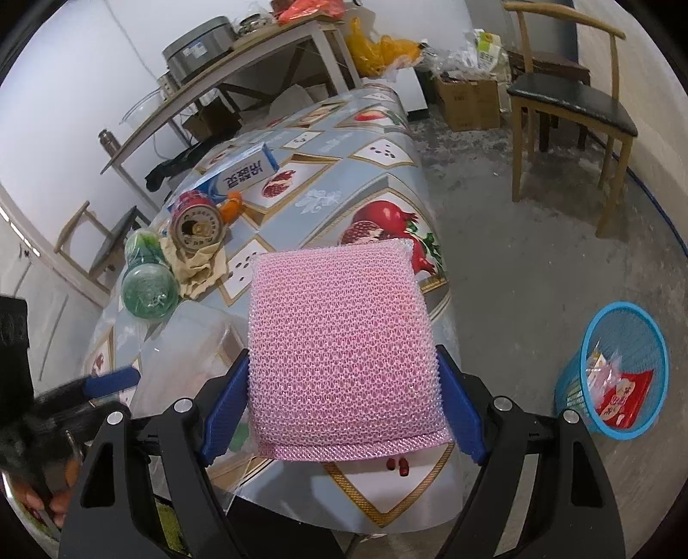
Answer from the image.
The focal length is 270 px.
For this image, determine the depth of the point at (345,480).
Around 4.2 in.

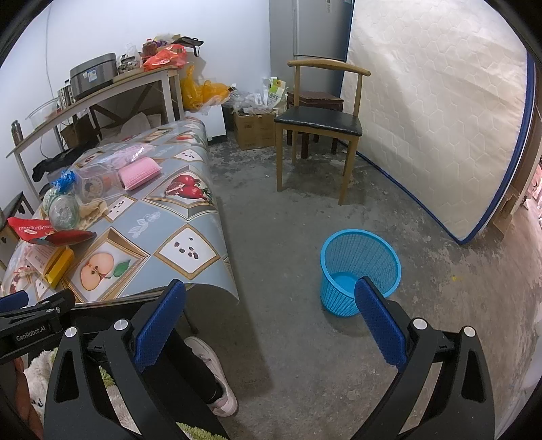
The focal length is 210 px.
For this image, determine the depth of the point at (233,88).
Around 67.8 in.

